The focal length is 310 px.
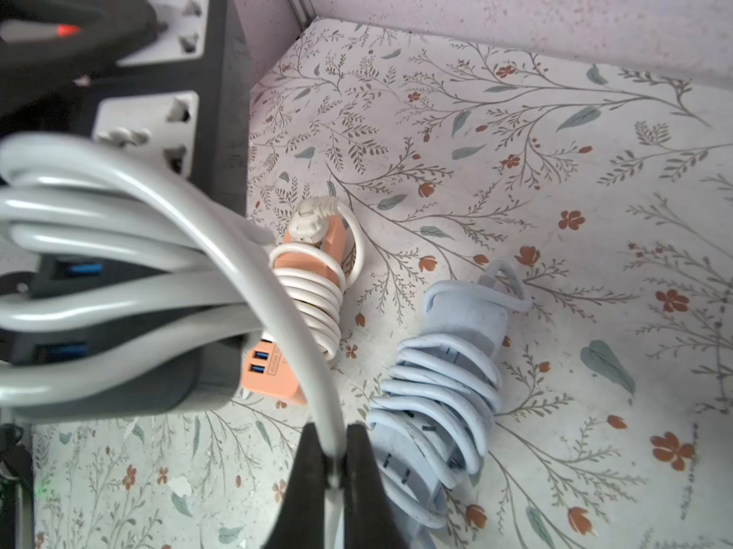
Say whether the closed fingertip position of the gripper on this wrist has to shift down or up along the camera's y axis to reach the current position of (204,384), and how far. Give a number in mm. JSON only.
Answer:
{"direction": "up", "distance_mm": 23}

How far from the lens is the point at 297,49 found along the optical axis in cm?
50.8

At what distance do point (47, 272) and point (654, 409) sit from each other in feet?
0.94

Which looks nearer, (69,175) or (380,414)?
(69,175)

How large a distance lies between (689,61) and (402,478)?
0.39 meters

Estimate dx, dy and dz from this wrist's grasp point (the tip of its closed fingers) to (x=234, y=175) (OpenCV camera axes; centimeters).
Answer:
(-3.7, -8.2, 0.8)

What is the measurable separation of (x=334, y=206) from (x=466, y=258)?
0.12 meters

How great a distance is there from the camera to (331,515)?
8.3cm

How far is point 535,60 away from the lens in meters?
0.32

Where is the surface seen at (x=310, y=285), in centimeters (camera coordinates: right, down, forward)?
(-4.5, 0.8, 23.8)

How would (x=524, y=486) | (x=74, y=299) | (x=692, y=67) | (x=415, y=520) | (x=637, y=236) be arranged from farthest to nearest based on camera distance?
(x=692, y=67) → (x=637, y=236) → (x=524, y=486) → (x=415, y=520) → (x=74, y=299)

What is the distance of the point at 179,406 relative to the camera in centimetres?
6.9

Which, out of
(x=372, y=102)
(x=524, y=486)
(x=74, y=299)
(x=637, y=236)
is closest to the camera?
(x=74, y=299)

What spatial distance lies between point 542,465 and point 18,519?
0.54 metres

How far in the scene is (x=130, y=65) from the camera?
0.10 metres

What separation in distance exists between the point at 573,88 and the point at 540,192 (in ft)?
0.35

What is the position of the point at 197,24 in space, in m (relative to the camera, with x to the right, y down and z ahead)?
(-0.063, -0.087, 0.107)

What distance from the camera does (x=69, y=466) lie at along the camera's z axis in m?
0.32

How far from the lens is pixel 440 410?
0.18 m

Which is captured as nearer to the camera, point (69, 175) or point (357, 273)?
point (69, 175)

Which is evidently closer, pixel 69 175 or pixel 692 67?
pixel 69 175

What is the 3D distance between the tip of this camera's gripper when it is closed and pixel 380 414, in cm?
10.0

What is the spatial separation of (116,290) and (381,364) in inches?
8.34

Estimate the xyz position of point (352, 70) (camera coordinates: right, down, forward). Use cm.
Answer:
(-2.2, -26.8, 42.6)

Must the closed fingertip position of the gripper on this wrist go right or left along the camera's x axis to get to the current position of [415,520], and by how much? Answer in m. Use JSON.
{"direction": "right", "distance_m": 0.035}

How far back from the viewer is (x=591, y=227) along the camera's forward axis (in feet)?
0.81

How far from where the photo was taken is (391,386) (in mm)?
195
